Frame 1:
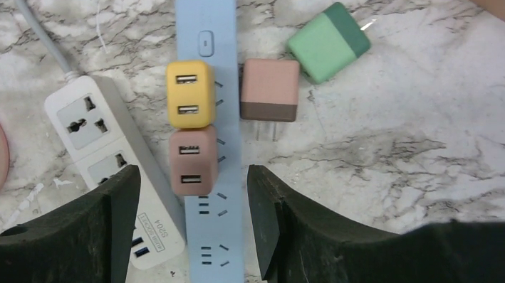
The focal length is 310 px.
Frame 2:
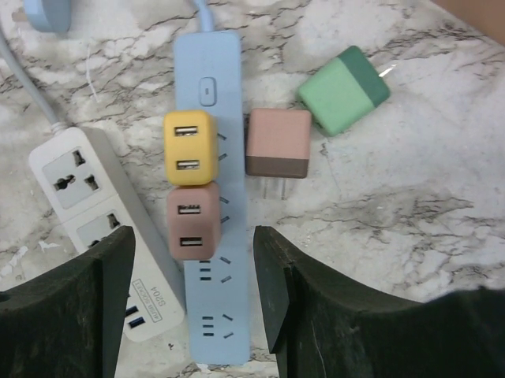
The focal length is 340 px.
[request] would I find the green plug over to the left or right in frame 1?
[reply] right
